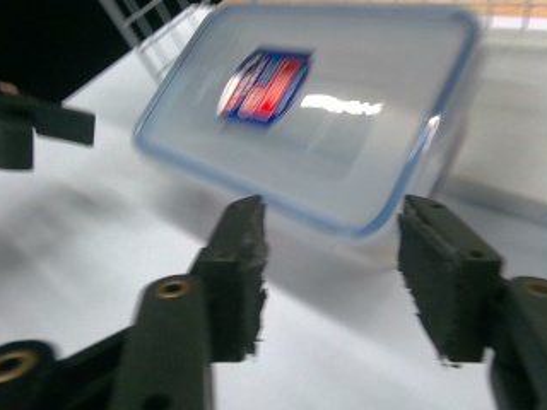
Question: What's the distance from my viewpoint to the spot at pixel (x=233, y=171)?
Answer: ~20.3cm

Question: Give the depth of the spot at pixel (x=152, y=204) relative to the camera.
Answer: ~31.0cm

Question: Please tell me the depth of the spot at pixel (x=428, y=304) as seen from the camera.
Answer: ~8.3cm

